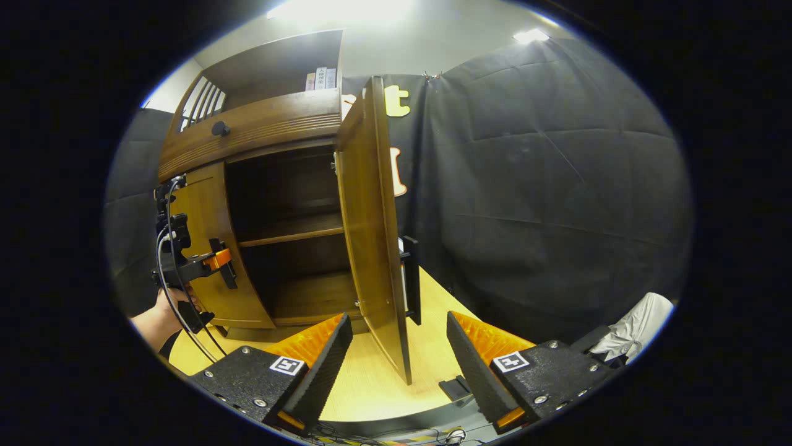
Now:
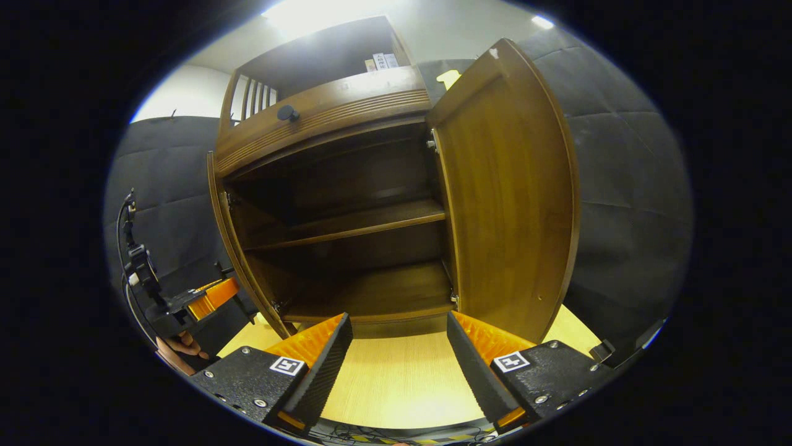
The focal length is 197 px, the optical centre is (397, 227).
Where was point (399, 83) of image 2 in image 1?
[317, 106]
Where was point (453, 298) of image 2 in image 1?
[356, 304]
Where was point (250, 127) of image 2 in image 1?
[190, 136]
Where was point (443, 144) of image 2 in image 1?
[340, 167]
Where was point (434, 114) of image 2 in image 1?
[337, 139]
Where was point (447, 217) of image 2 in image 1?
[343, 231]
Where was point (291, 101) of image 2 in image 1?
[226, 117]
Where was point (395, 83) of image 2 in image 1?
[314, 106]
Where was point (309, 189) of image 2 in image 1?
[235, 197]
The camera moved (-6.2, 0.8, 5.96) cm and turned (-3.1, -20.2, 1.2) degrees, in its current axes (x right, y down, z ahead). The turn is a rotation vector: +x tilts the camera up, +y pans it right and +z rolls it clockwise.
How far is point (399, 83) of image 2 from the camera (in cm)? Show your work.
Same point in image 1: (317, 106)
Lens distortion: too large to triangulate
Depth ≈ 30.0 cm
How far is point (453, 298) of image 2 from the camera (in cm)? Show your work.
Same point in image 1: (356, 304)
Lens distortion: too large to triangulate
Depth ≈ 43.6 cm
